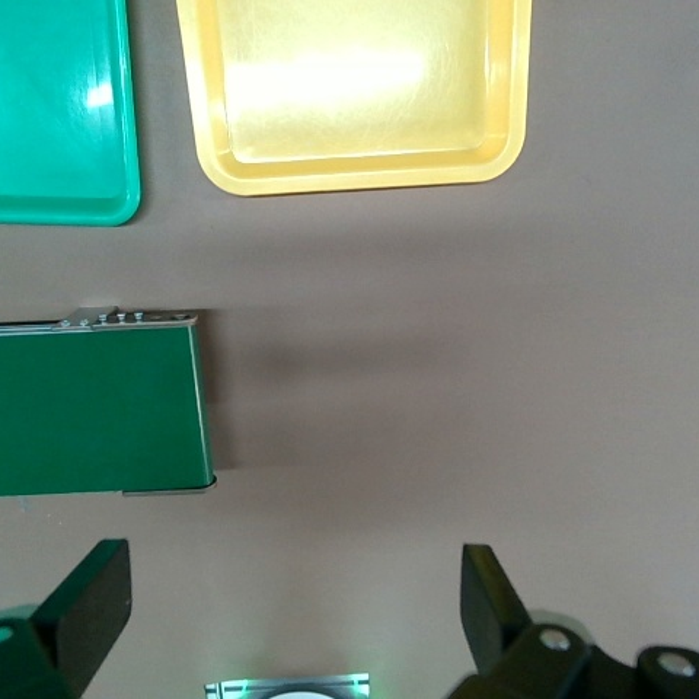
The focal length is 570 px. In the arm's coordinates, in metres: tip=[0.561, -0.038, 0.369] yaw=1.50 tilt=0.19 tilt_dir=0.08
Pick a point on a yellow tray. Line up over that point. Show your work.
Yellow tray: at (316, 95)
Spot straight below the gripper: (310, 296)
Offset right in the image ≈ 0.011 m
Offset up in the image ≈ 0.169 m
Image right, in the arm's axes = (cos(yaw), sin(yaw)) = (cos(1.50), sin(1.50)) = (0.071, 0.997)
Image up, in the arm's axes = (-sin(yaw), cos(yaw)) = (-0.997, 0.071)
Move = offset right * image right + offset up * image up = 0.011 * (0.071, 0.997) + 0.169 * (-0.997, 0.071) = (-0.168, 0.023) m
New position = tip + move = (0.561, -0.038) + (-0.168, 0.023) = (0.393, -0.015) m
Length of the move = sqrt((-0.168)^2 + 0.023^2) = 0.170 m
Lined up to begin with (within 0.02 m)? 0.170 >= 0.02, so no
